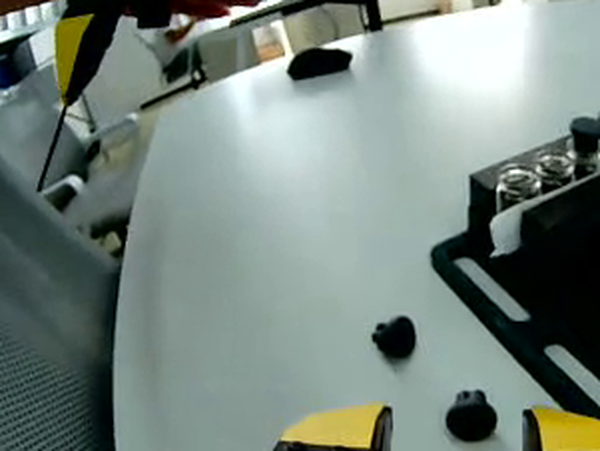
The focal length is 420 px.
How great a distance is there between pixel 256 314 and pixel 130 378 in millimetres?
85

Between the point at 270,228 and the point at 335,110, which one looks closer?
the point at 270,228

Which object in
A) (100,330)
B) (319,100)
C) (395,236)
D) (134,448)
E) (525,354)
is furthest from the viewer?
(319,100)

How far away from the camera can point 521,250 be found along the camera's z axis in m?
0.163

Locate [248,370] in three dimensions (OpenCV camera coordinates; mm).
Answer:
(-29, 69, 198)

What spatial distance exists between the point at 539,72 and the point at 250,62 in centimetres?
206.7

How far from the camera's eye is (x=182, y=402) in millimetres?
195

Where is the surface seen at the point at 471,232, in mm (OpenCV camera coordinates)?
(90, 4, 209)

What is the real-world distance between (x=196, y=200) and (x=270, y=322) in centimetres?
17.5

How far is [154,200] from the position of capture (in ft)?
1.291

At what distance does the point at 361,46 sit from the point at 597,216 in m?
0.600

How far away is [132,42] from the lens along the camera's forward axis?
3700 millimetres

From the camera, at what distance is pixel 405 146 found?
0.332m

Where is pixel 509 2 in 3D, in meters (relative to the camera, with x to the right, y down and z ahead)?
(2.014, -2.359, 3.567)

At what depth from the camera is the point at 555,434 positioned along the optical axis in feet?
0.249

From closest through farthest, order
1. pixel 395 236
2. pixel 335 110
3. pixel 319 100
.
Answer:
pixel 395 236
pixel 335 110
pixel 319 100

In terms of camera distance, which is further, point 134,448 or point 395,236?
point 395,236

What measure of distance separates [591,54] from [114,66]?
426.4cm

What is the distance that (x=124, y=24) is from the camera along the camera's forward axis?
3603mm

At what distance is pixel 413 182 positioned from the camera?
0.285 metres

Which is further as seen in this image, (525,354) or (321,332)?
(321,332)

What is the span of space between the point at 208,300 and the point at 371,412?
164 mm

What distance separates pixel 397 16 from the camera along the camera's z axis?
438.4 centimetres
